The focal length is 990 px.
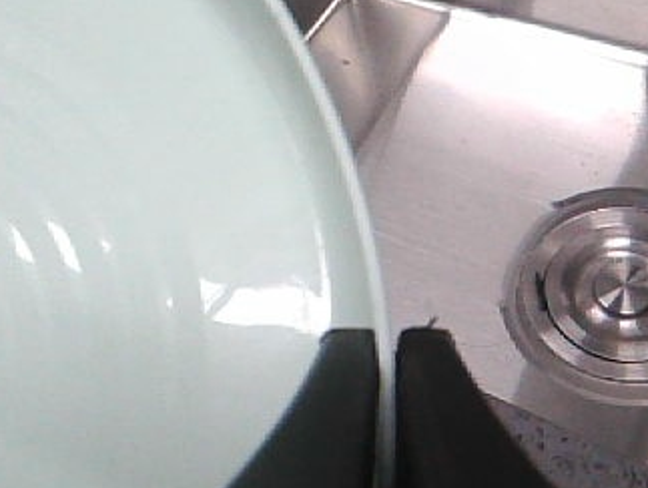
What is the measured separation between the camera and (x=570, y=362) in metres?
0.531

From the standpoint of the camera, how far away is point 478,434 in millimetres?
91

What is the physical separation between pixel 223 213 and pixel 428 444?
0.076 metres

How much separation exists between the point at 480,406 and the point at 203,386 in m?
0.066

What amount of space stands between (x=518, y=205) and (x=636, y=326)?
0.103m

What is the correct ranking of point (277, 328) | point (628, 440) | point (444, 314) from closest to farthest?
point (277, 328), point (628, 440), point (444, 314)

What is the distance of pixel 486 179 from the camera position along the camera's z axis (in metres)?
0.606

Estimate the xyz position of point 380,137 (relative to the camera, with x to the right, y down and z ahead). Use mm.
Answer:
(36, -69, 640)

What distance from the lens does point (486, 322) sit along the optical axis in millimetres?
554

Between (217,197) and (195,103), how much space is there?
16 millimetres

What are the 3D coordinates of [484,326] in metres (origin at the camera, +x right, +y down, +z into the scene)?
(0.089, 0.046, 0.553)

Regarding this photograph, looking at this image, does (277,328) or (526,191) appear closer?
(277,328)

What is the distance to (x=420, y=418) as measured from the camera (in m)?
0.094

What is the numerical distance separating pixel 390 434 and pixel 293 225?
0.056 metres

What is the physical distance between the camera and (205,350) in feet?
0.507

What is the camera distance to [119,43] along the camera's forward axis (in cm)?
16.4

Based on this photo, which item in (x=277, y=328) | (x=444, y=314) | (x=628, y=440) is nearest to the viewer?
(x=277, y=328)

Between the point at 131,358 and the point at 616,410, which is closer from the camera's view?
the point at 131,358

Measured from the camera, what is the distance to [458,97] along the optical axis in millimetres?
646

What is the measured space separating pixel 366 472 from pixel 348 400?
11 millimetres

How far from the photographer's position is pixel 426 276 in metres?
0.576

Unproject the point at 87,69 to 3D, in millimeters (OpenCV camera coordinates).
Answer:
(-39, -29, 165)
